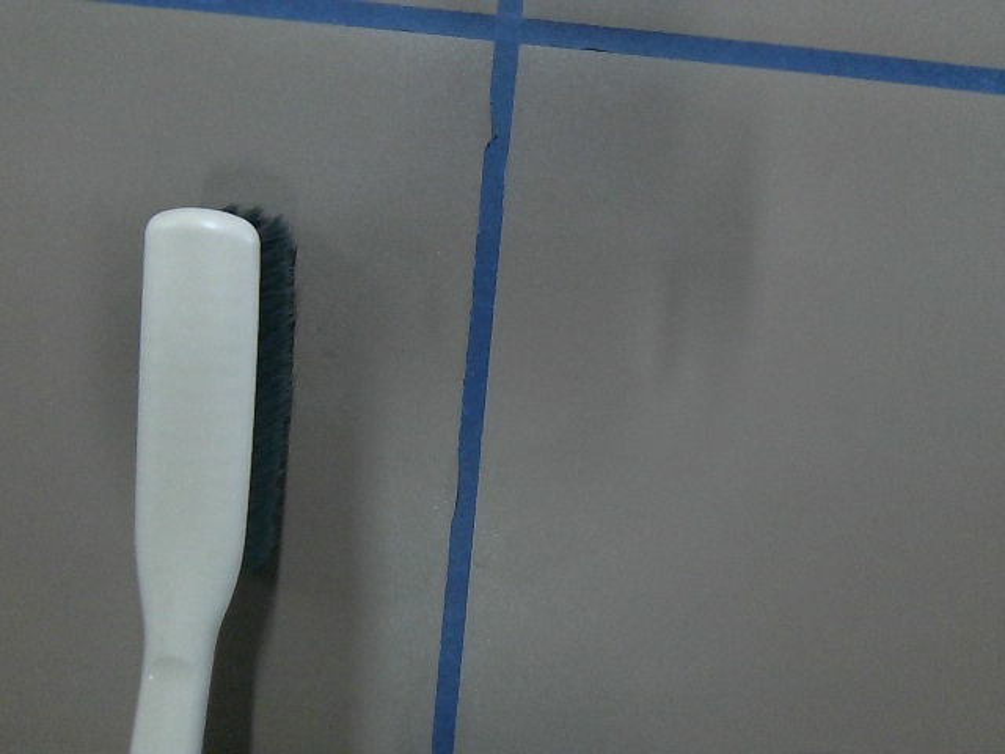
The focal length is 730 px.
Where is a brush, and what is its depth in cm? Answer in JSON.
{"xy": [217, 267], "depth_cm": 26.3}
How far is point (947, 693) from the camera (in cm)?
32.8
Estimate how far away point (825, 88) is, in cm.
29.6
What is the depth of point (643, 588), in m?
0.320
